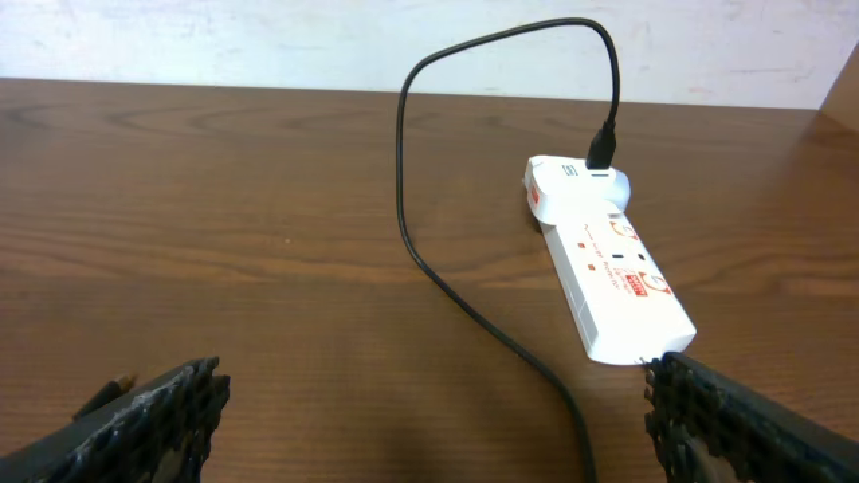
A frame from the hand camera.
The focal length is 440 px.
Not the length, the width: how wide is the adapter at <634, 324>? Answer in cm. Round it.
about 6 centimetres
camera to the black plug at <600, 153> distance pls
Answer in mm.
about 307 millimetres
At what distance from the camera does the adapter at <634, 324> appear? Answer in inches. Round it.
about 9 inches
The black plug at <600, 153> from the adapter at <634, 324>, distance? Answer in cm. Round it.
about 13 centimetres
